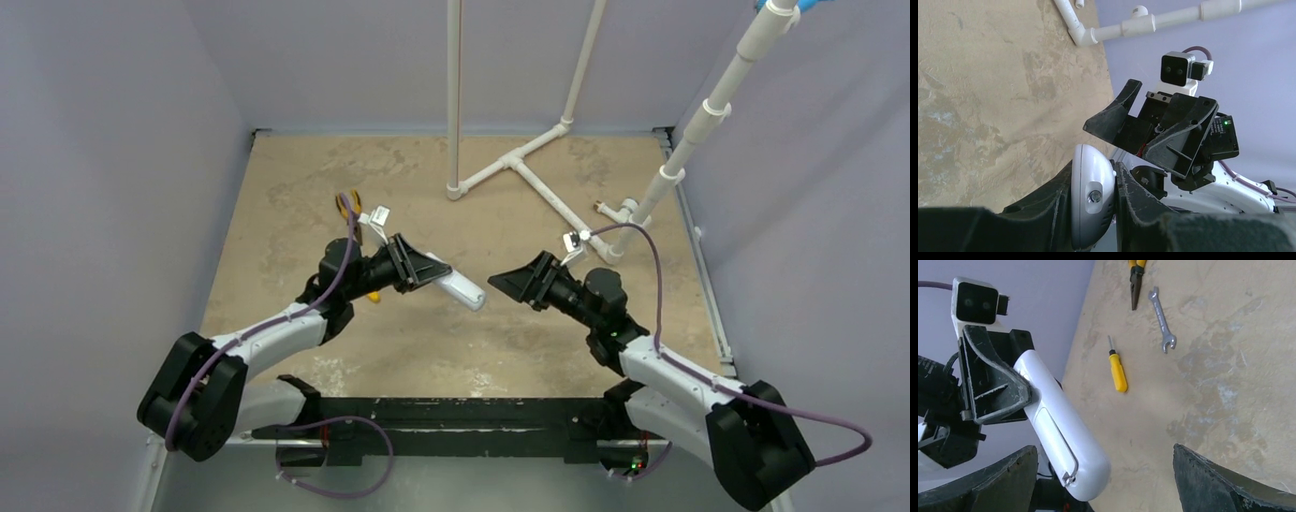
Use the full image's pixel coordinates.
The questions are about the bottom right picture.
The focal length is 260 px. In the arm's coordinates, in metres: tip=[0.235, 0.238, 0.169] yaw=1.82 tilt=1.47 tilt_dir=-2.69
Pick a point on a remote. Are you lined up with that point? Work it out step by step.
Remote: pixel (1061, 423)
Going straight down, the gripper lands at: (1267, 481)
Gap right in the picture ≈ -0.041 m
Gap up in the picture ≈ 0.033 m
Picture right, in the arm's axes = (cos(yaw), sin(yaw)) = (cos(1.82), sin(1.82)) = (-0.247, 0.969)
Picture up, in the arm's axes = (-sin(yaw), cos(yaw)) = (-0.969, -0.247)
Move = gap right · picture right + gap up · picture up = -0.041 · (-0.247, 0.969) + 0.033 · (-0.969, -0.247) = (-0.022, -0.048) m
New position = tip + move = (0.235, 0.238) + (-0.022, -0.048) = (0.213, 0.190) m
Length of the move = √((-0.022)² + (-0.048)²) = 0.053 m
Lined up (within 0.02 m)? 0.053 ≥ 0.02, so no
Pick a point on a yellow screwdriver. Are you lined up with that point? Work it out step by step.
Yellow screwdriver: pixel (1117, 370)
Going straight down, the gripper lands at: (1267, 481)
Gap right in the picture ≈ -0.178 m
Gap up in the picture ≈ 0.224 m
Picture right, in the arm's axes = (cos(yaw), sin(yaw)) = (cos(1.82), sin(1.82)) = (-0.247, 0.969)
Picture up, in the arm's axes = (-sin(yaw), cos(yaw)) = (-0.969, -0.247)
Move = gap right · picture right + gap up · picture up = -0.178 · (-0.247, 0.969) + 0.224 · (-0.969, -0.247) = (-0.173, -0.228) m
New position = tip + move = (0.235, 0.238) + (-0.173, -0.228) = (0.062, 0.010) m
Length of the move = √((-0.173)² + (-0.228)²) = 0.286 m
Lined up (within 0.02 m)? 0.286 ≥ 0.02, so no
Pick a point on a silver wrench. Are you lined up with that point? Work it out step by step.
Silver wrench: pixel (1162, 319)
Going straight down, the gripper lands at: (1267, 481)
Gap right in the picture ≈ -0.070 m
Gap up in the picture ≈ 0.248 m
Picture right, in the arm's axes = (cos(yaw), sin(yaw)) = (cos(1.82), sin(1.82)) = (-0.247, 0.969)
Picture up, in the arm's axes = (-sin(yaw), cos(yaw)) = (-0.969, -0.247)
Move = gap right · picture right + gap up · picture up = -0.070 · (-0.247, 0.969) + 0.248 · (-0.969, -0.247) = (-0.223, -0.129) m
New position = tip + move = (0.235, 0.238) + (-0.223, -0.129) = (0.012, 0.109) m
Length of the move = √((-0.223)² + (-0.129)²) = 0.258 m
Lined up (within 0.02 m)? 0.258 ≥ 0.02, so no
